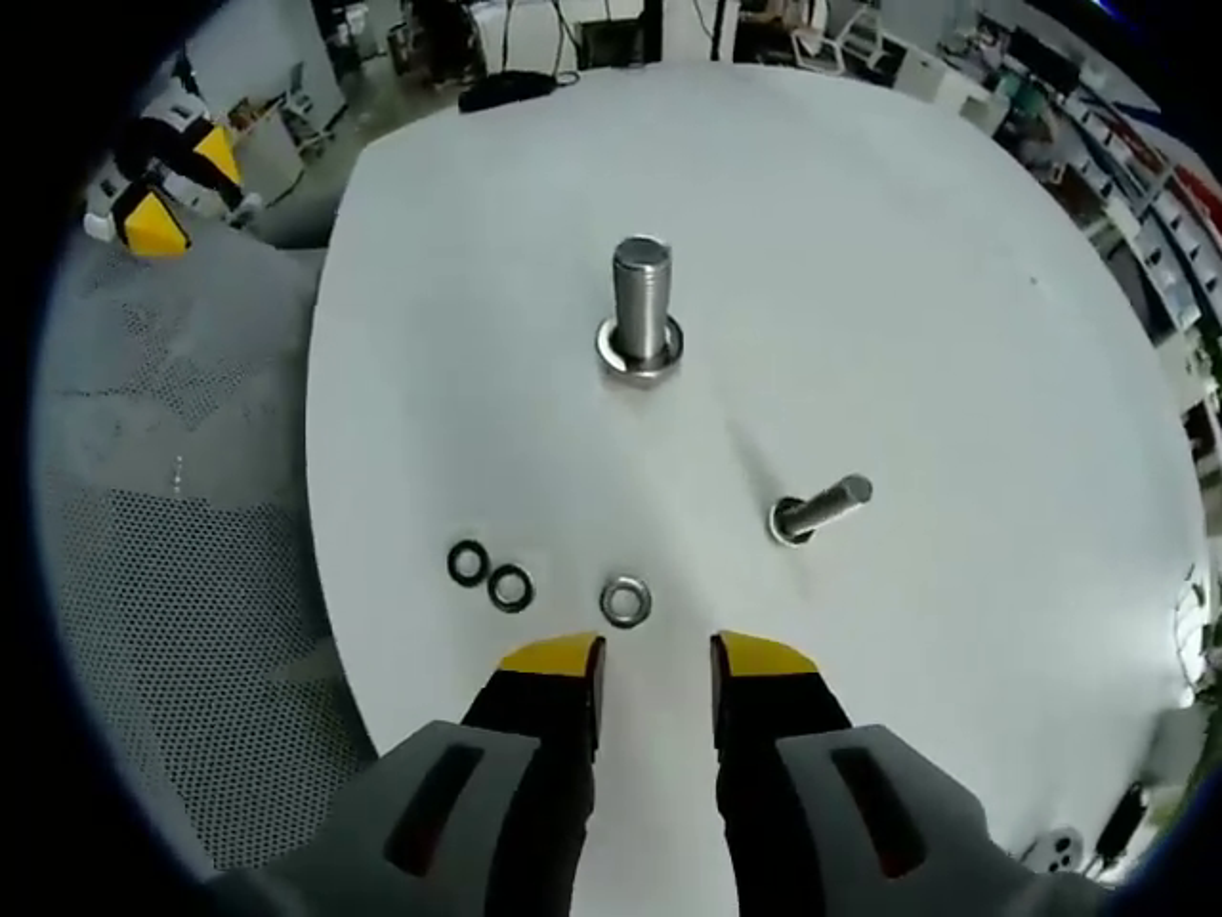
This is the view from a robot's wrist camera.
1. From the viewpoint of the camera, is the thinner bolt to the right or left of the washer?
right
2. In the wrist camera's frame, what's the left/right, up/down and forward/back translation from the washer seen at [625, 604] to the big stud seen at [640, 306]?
right by 0.6 cm, then up by 10.6 cm, then back by 1.4 cm
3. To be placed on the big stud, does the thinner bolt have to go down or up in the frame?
up
